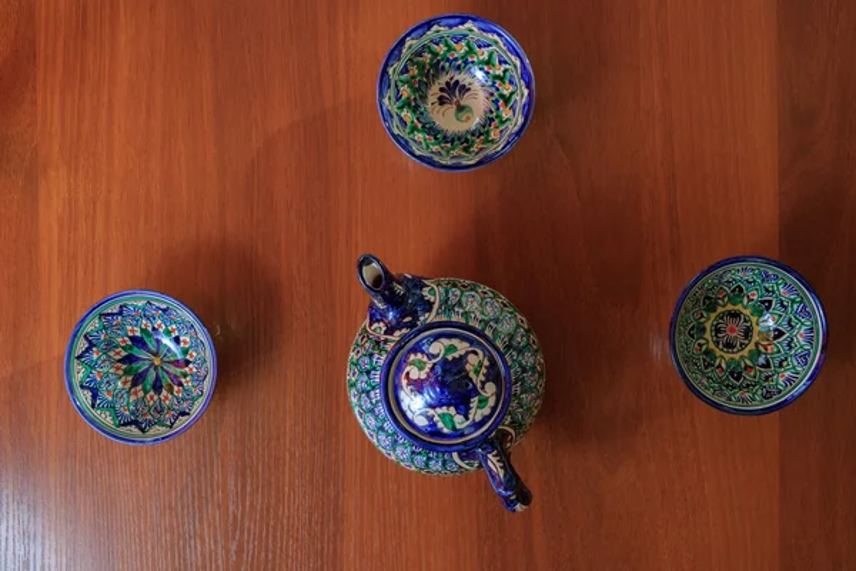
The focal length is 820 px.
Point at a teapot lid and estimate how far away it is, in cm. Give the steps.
Location: (445, 386)
Edges: (398, 343), (494, 430)
Size in pixels = √((494 − 398)² + (430 − 343)²) = 130 px
True size ≈ 7.7 cm
Distance from the camera = focal length × true size ÷ size in pixels = 820 × 7.7 ÷ 130 = 48.6 cm
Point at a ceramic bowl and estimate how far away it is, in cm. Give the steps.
Location: (748, 336)
Edges: (725, 411), (771, 260)
Size in pixels = √((771 − 725)² + (411 − 260)²) = 158 px
True size ≈ 12.0 cm
Distance from the camera = focal length × true size ÷ size in pixels = 820 × 12.0 ÷ 158 = 62.3 cm
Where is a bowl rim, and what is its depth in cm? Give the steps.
Location: (522, 66)
Edges: (457, 12), (457, 172)
Size in pixels = 172 − 12 = 160 px
True size ≈ 12.2 cm
Distance from the camera = focal length × true size ÷ size in pixels = 820 × 12.2 ÷ 160 = 62.5 cm
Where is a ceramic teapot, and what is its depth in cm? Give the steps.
Location: (445, 376)
Edges: (368, 256), (525, 504)
Size in pixels = √((525 − 368)² + (504 − 256)²) = 294 px
True size ≈ 17.8 cm
Distance from the camera = focal length × true size ÷ size in pixels = 820 × 17.8 ÷ 294 = 49.6 cm
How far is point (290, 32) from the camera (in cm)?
66.2
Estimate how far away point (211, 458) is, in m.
0.646
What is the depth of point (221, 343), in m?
0.653
